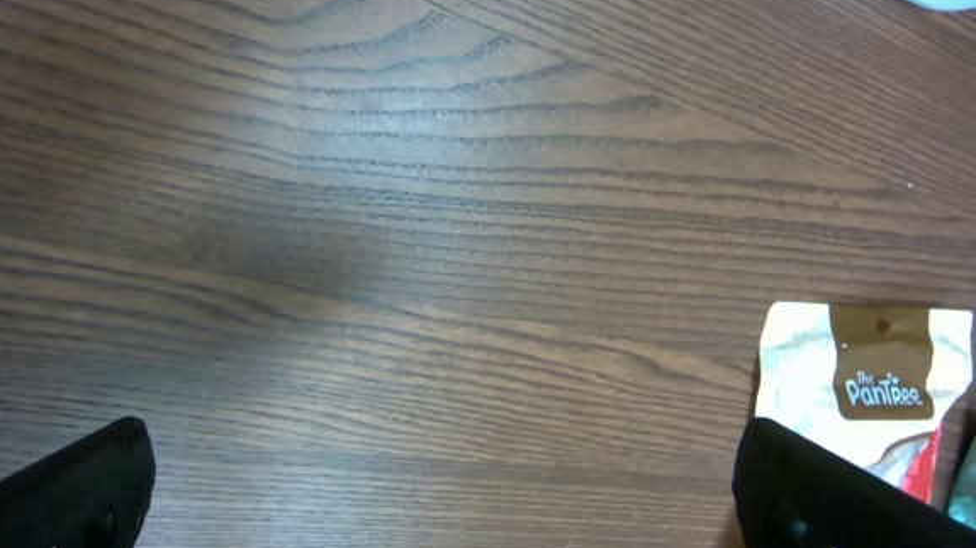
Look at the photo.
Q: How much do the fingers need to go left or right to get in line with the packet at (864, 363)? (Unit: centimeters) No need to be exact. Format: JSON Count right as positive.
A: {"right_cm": 25}
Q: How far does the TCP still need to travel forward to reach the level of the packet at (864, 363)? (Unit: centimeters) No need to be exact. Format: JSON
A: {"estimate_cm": 19}
